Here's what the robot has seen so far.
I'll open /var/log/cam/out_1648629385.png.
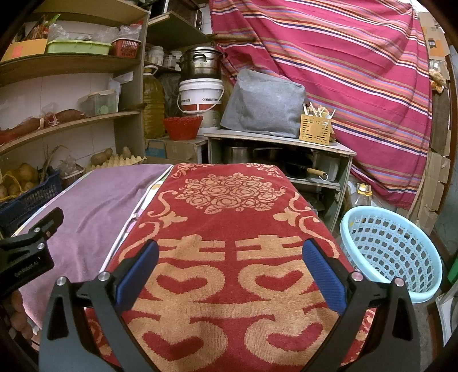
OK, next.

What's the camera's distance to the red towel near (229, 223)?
Roughly 29.0 centimetres.
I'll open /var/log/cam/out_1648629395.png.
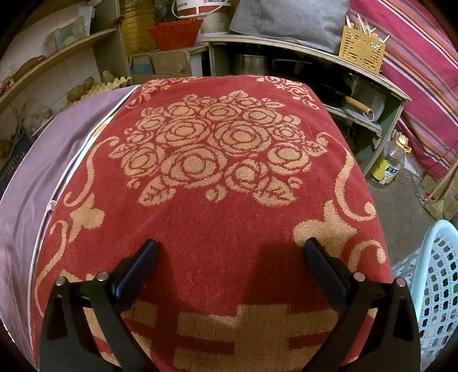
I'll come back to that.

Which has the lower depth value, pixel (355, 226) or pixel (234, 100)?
Pixel (355, 226).
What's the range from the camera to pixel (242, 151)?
Roughly 16.3 centimetres.
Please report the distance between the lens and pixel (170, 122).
Roughly 20.1 centimetres.
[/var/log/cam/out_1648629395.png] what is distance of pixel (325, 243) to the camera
Roughly 10.6 centimetres.
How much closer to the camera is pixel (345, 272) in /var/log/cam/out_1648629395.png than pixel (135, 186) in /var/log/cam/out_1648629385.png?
32.6 centimetres.
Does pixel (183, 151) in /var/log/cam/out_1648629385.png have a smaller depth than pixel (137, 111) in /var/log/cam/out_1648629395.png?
No.
